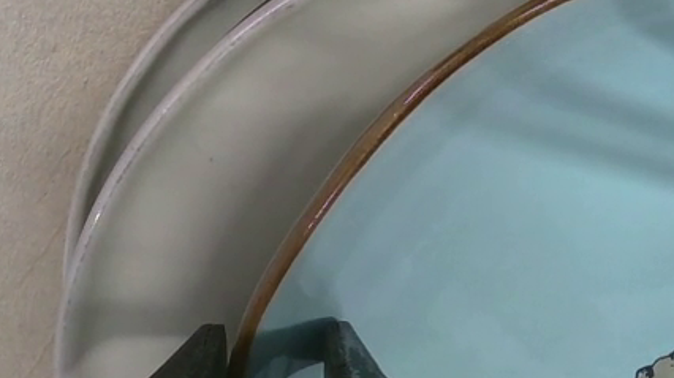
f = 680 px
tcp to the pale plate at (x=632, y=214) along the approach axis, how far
0.030 meters

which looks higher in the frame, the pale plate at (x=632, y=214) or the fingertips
the pale plate at (x=632, y=214)

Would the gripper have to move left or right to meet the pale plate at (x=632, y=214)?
right

